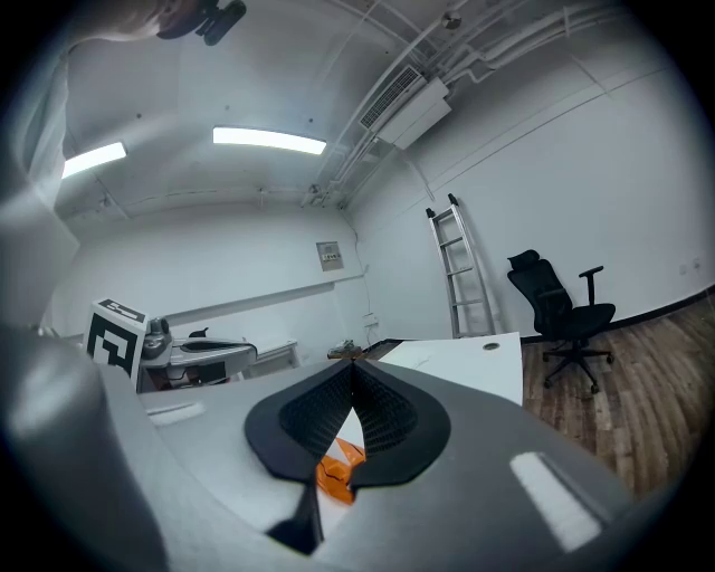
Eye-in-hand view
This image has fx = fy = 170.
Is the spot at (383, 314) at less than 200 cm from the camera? no
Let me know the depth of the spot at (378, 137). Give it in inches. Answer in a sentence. The camera sees the spot at (378, 137) at a depth of 69.7 in.
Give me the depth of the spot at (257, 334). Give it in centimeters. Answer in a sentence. From the lens, the spot at (257, 334) is about 201.2 cm away.
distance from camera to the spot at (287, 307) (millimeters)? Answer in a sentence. The distance from the camera to the spot at (287, 307) is 2305 mm.
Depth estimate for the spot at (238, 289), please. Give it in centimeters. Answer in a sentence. In camera coordinates, the spot at (238, 289) has a depth of 194.5 cm.
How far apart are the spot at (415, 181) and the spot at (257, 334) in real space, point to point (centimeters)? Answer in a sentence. A straight line from the spot at (415, 181) to the spot at (257, 334) would be 290.7 cm long.
